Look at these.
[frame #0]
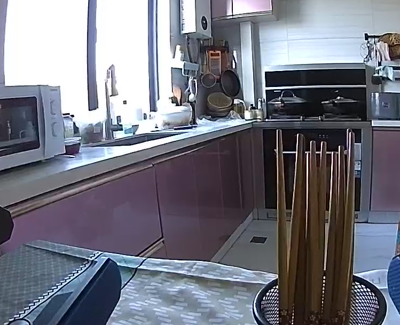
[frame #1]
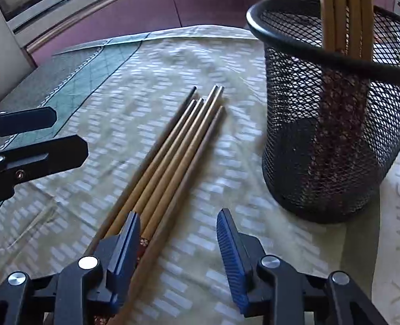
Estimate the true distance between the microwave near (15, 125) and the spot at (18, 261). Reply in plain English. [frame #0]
About 0.56 meters apart.
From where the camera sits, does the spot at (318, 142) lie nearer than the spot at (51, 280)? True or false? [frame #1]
false
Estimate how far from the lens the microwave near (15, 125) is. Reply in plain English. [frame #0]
Looks like 0.90 meters.
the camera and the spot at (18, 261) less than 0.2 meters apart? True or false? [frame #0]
false
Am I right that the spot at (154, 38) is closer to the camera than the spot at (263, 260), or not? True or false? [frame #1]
false
